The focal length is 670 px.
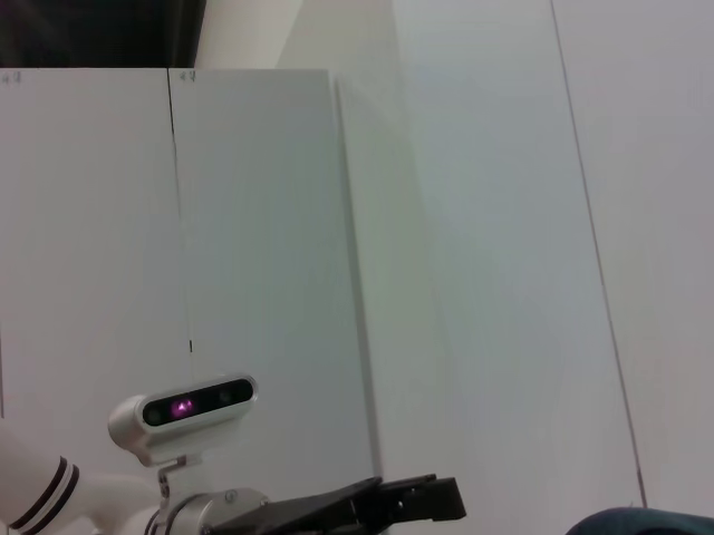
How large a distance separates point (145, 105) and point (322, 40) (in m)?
0.421

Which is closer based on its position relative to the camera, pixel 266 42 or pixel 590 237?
pixel 590 237

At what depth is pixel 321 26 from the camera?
5.060 ft

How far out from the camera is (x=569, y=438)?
807mm

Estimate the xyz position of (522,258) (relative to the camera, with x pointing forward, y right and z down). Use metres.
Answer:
(0.870, 0.203, -0.016)

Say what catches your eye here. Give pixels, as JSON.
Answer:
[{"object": "stand", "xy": [170, 482]}]

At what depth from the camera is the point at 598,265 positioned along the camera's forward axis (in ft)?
2.436

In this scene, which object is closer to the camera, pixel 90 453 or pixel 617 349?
pixel 617 349

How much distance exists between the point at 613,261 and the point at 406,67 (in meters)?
0.577

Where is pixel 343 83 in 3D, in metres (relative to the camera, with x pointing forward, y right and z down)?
(1.451, -0.047, -0.402)

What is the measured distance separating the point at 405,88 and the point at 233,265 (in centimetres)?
53.3

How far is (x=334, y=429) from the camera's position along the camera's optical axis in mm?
1433

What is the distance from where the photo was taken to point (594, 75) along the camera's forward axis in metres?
0.728

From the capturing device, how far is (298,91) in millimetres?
1506

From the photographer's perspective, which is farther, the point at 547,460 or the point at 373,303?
the point at 373,303

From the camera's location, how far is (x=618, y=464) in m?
0.733

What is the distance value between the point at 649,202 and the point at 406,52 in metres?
0.601

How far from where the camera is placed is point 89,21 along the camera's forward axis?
368.2 cm
